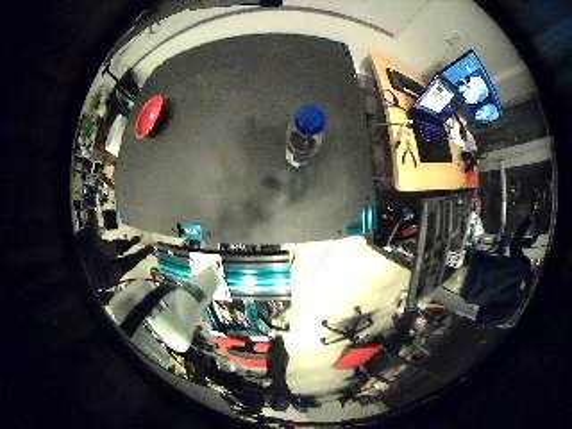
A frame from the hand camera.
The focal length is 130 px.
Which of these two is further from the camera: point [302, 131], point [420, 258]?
Point [420, 258].
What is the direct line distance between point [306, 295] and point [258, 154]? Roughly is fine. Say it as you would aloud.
One hundred fifty-four centimetres.
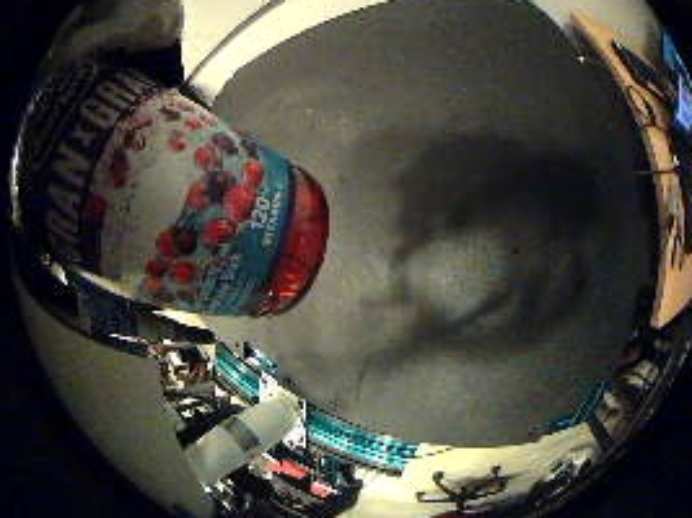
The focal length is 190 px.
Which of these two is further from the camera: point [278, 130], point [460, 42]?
Point [278, 130].
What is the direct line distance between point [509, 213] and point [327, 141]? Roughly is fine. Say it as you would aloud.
Twenty-seven centimetres.
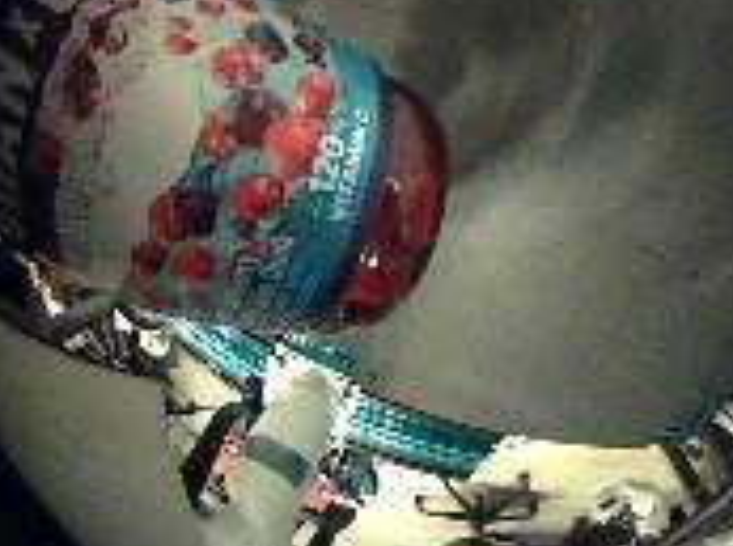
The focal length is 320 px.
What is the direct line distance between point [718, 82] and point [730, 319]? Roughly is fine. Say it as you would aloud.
Twenty-eight centimetres.
